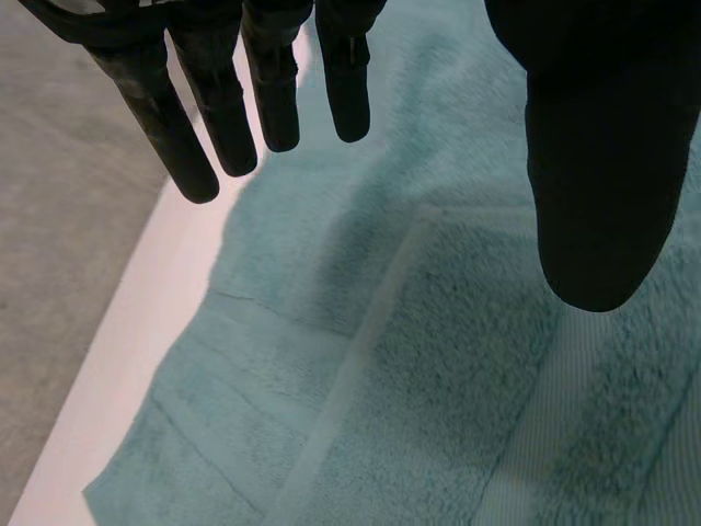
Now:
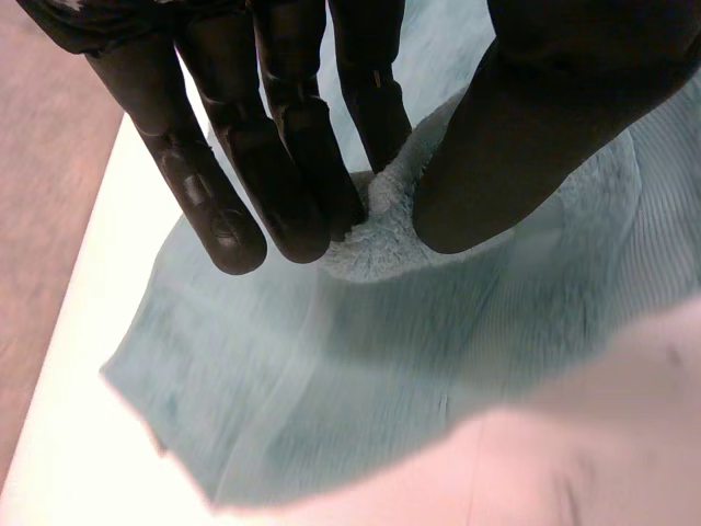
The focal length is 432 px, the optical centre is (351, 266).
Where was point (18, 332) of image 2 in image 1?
[18, 424]
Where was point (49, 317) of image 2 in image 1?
[53, 408]
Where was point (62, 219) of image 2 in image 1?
[81, 308]
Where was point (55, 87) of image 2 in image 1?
[93, 184]
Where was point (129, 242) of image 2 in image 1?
[140, 338]
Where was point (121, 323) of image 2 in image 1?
[120, 426]
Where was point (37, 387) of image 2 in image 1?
[28, 485]
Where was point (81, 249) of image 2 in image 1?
[95, 338]
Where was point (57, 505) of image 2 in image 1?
out of view
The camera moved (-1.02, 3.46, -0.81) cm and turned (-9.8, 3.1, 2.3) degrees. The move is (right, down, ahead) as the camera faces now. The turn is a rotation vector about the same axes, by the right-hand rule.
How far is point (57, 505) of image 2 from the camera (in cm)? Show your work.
Match in image 1: out of view, so can't triangulate
Depth ≈ 39.8 cm
